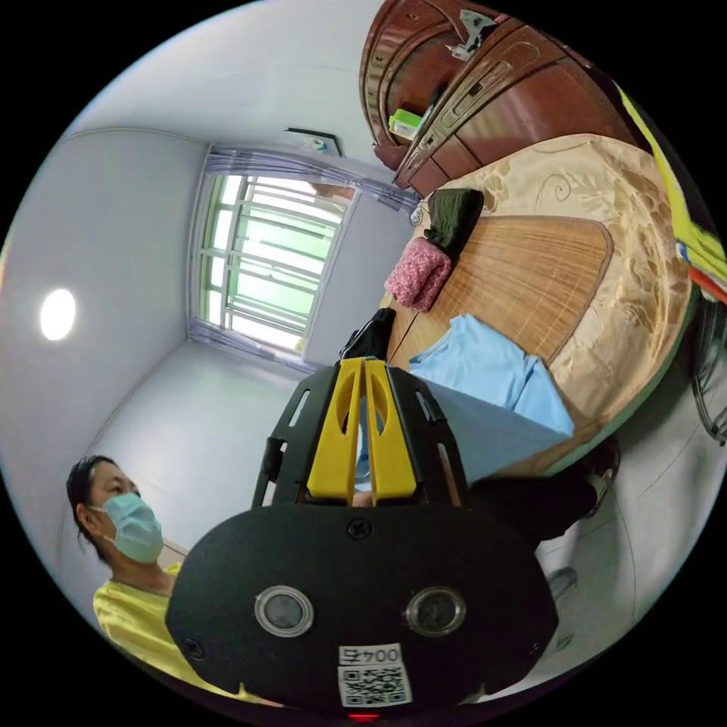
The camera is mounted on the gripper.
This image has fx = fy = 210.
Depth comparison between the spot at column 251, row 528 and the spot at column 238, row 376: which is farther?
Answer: The spot at column 238, row 376
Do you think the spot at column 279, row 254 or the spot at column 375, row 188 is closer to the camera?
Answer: The spot at column 375, row 188
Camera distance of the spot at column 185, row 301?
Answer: 8.2 feet
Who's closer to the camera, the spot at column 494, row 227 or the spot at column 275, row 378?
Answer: The spot at column 494, row 227
